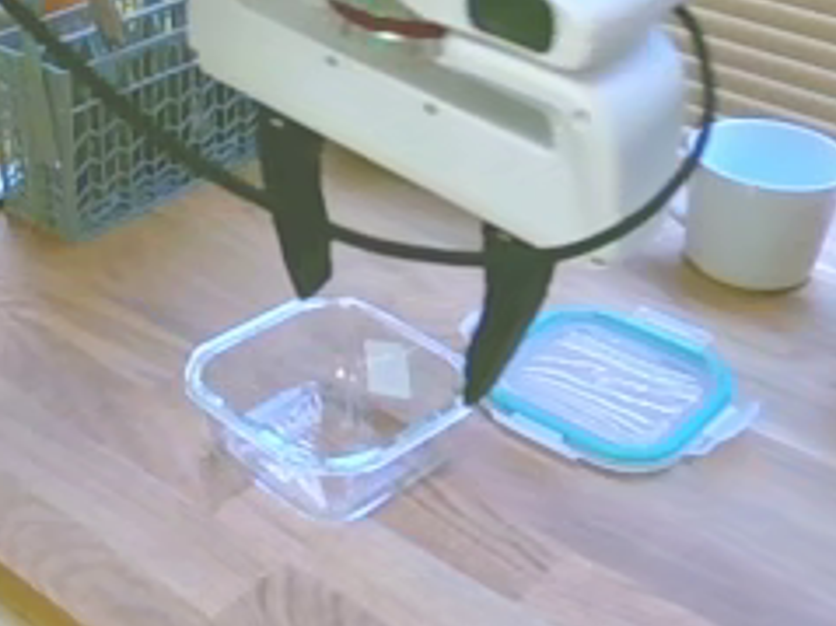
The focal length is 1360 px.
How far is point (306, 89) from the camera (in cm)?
50.5
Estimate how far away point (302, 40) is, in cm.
49.5
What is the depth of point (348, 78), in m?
0.486
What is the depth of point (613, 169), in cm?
41.6
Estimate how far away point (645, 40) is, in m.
0.420
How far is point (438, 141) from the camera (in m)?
0.468
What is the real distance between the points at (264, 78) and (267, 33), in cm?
2.0
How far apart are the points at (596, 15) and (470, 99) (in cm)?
7.0
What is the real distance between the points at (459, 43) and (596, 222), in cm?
7.1
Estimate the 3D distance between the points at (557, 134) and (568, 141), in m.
0.005
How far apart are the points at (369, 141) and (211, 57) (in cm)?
8.1
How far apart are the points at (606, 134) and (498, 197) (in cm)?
5.9
